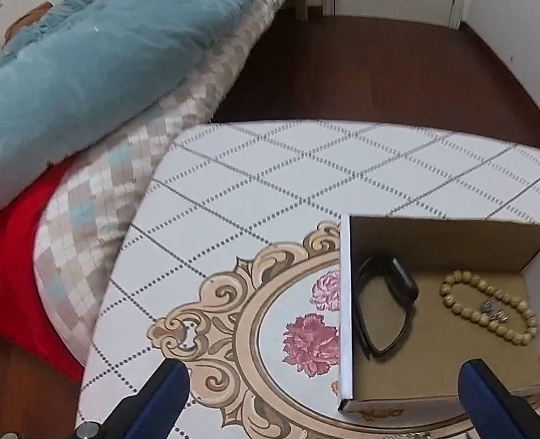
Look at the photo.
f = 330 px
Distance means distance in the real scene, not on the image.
The point at 384,77 and the point at 289,109 are 18.9 inches apart.
The point at 250,157 and the point at 424,347 are 10.4 inches apart.
The point at 499,131 and the point at 91,58 are 51.5 inches apart.
The nearer to the camera, of the point at 424,347 and the point at 91,58, is the point at 424,347.
The photo places the point at 384,77 at a depth of 50.4 inches.
The z-distance from the camera to the point at 42,215 is 12.0 inches.
In the depth comparison of the point at 250,157 and the point at 289,109, the closer one is the point at 250,157.
